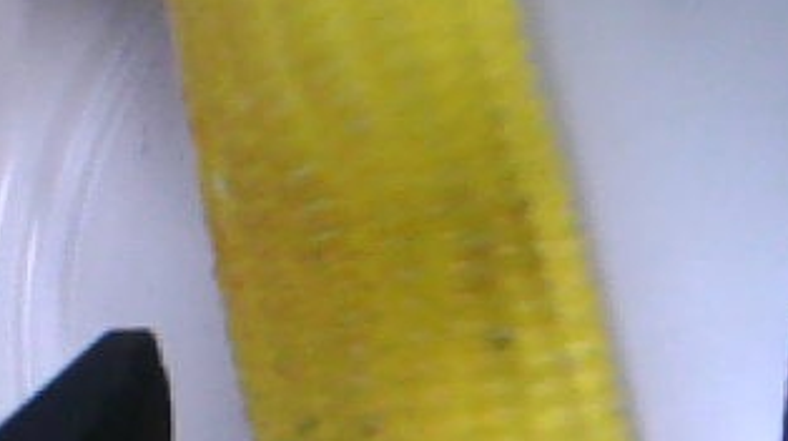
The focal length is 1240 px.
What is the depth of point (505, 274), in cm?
15.1
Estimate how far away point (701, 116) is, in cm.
18.8
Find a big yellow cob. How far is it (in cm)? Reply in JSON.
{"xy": [412, 301], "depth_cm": 15.0}
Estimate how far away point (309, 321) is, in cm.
15.4
